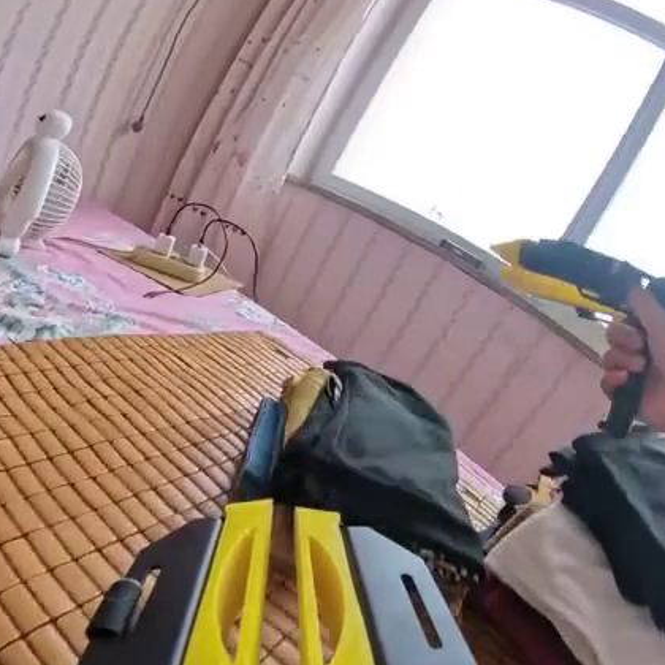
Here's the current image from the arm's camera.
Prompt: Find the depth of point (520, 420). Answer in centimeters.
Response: 167.3 cm

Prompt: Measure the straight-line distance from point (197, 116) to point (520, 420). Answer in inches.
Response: 81.5 in

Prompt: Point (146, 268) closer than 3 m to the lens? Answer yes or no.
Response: yes

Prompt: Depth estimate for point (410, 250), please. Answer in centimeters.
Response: 190.3 cm

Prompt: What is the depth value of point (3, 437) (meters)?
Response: 0.431 m

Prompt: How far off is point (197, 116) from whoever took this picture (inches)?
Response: 86.5 in

